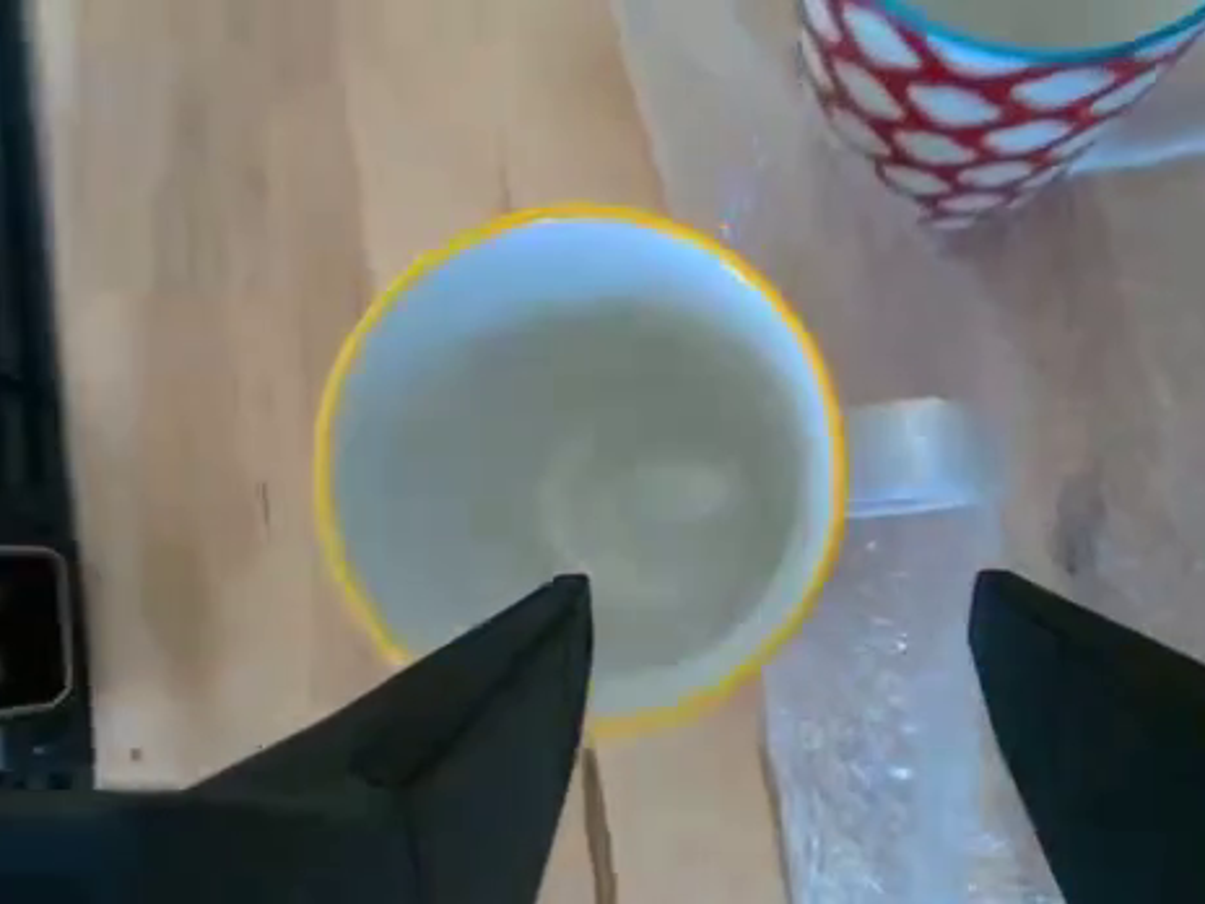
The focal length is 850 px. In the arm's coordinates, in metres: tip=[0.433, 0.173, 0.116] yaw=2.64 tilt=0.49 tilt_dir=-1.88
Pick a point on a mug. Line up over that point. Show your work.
Mug: at (969, 89)
Where the gripper would land: (803, 592)
Error right in the picture: about 0.031 m
Error up in the picture: about 0.091 m
Picture right, in the arm's axes = (cos(yaw), sin(yaw)) = (cos(2.64), sin(2.64)) = (-0.877, 0.481)
Picture up, in the arm's axes = (-sin(yaw), cos(yaw)) = (-0.481, -0.877)
Move = error right * picture right + error up * picture up = 0.031 * (-0.877, 0.481) + 0.091 * (-0.481, -0.877) = (-0.071, -0.065) m
New position = tip + move = (0.433, 0.173) + (-0.071, -0.065) = (0.362, 0.108) m
Length of the move = sqrt((-0.071)^2 + (-0.065)^2) = 0.096 m
Lined up already (within 0.02 m)? 0.096 >= 0.02, so no
